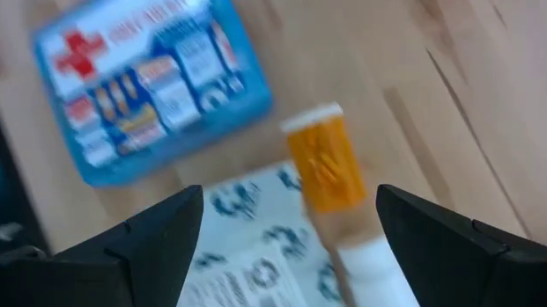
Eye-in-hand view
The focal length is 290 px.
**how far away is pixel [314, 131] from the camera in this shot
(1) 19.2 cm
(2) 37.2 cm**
(1)

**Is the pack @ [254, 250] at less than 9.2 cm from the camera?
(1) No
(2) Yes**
(1)

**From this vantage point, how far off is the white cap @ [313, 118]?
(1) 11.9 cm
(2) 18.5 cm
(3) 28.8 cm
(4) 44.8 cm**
(2)

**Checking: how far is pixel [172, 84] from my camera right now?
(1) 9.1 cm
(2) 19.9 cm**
(2)

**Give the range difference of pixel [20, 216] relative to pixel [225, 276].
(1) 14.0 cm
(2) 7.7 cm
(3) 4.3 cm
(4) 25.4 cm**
(2)

